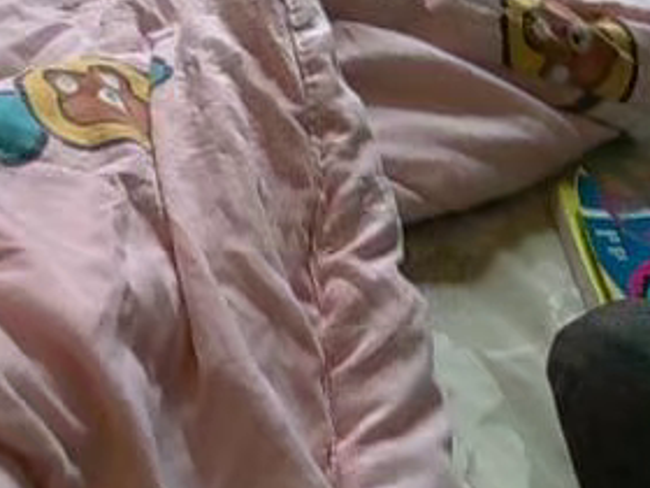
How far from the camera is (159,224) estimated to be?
0.325m

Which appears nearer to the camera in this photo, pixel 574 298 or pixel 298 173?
pixel 298 173

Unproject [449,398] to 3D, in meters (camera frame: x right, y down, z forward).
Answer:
(0.046, 0.059, 0.365)

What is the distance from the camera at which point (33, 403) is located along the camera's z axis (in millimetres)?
246

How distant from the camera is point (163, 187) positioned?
13.25 inches

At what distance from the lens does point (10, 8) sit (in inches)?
17.96

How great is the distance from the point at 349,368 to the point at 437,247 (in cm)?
11.6

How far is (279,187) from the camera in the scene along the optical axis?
34.8cm

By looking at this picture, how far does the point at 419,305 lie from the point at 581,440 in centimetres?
24.5

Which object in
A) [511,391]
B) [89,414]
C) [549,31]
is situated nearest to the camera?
[89,414]

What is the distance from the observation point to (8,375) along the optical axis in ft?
0.796

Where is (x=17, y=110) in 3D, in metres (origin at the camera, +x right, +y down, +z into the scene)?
(-0.115, -0.050, 0.339)

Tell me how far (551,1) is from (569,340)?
38.6 centimetres

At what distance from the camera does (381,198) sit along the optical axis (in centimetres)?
35.9

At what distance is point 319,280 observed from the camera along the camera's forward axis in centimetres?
33.9

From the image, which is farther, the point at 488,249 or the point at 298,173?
the point at 488,249

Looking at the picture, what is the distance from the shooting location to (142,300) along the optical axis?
29.1 centimetres

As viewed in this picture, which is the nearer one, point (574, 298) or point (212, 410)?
point (212, 410)

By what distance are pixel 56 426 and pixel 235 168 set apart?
129 mm

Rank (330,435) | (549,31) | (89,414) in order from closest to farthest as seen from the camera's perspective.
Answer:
(89,414)
(330,435)
(549,31)

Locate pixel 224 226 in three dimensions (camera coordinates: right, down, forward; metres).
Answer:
(-0.036, -0.006, 0.330)

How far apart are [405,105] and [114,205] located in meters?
0.155
